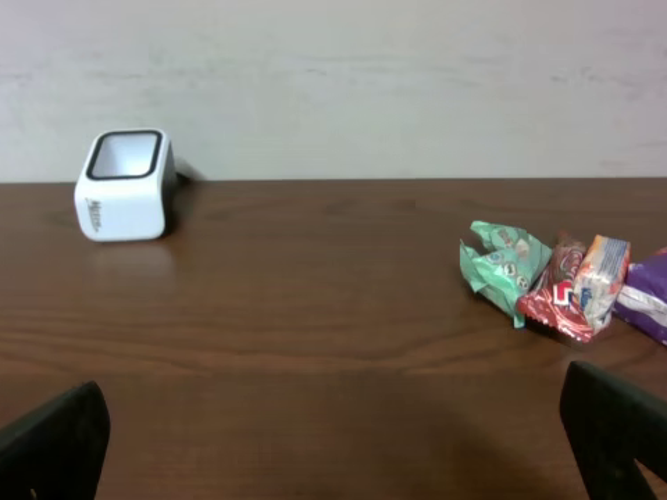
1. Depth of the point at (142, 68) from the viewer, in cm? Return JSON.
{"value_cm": 53.7}
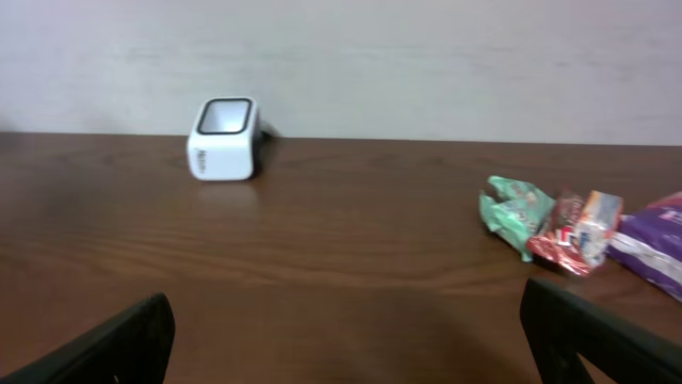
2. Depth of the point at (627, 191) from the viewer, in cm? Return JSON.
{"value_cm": 45.6}
